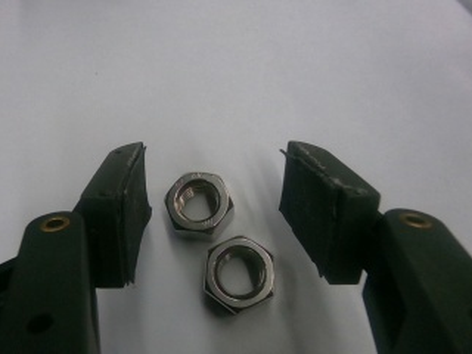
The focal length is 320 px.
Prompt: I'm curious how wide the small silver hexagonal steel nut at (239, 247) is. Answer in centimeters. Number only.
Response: 2.0

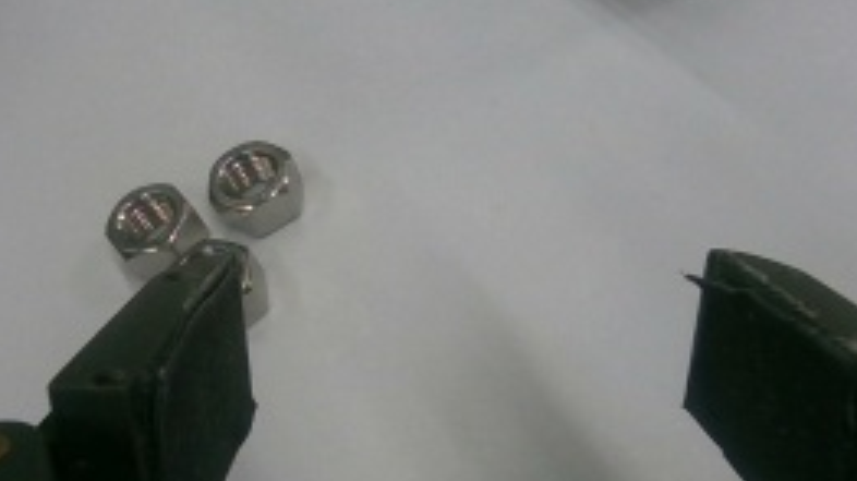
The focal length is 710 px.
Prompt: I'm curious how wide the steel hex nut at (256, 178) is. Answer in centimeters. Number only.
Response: 2.2

